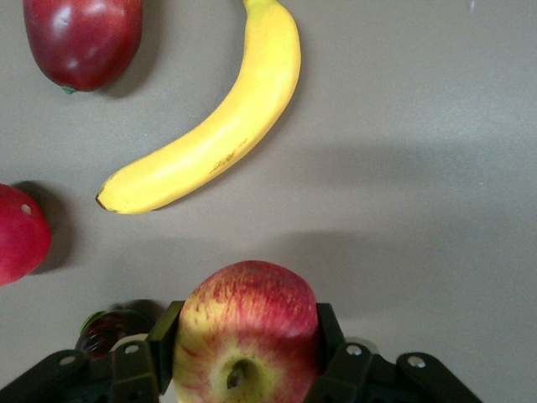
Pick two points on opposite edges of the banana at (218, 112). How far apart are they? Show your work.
Physical size ≈ 16.3 cm
Opposite edges: (144, 211), (292, 17)
Apparent size = sqrt((292 - 144)^2 + (211 - 17)^2) = 244 px
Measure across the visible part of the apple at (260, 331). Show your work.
Physical size ≈ 5.7 cm
Opposite edges: (178, 331), (319, 331)
Apparent size = 319 - 178 = 141 px
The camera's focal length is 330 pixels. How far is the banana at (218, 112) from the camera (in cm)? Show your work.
Distance = focal length * physical size / apparent size = 330 * 16.3 / 244 = 22.0 cm
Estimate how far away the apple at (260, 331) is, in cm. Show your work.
Distance = focal length * physical size / apparent size = 330 * 5.7 / 141 = 13.3 cm
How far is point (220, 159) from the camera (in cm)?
20.9
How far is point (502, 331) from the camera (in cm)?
25.6
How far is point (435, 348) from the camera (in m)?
0.260
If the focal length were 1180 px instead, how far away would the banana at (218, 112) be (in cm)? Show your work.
Distance = focal length * physical size / apparent size = 1180 * 16.3 / 244 = 78.8 cm
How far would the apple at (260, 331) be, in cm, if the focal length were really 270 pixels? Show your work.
Distance = focal length * physical size / apparent size = 270 * 5.7 / 141 = 10.9 cm
